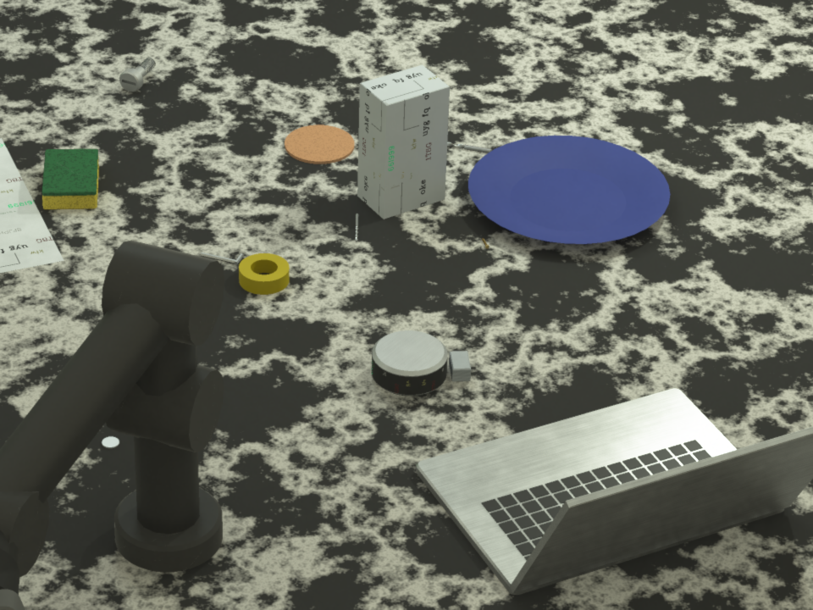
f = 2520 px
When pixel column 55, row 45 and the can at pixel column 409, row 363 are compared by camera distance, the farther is pixel column 55, row 45.
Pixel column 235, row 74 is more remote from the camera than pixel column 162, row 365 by 3.1 ft.
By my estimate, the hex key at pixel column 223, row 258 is 9.9 ft from the camera.
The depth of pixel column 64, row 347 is 9.4 ft.
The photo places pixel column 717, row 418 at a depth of 9.1 ft.
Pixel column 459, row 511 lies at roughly 8.6 ft from the camera.
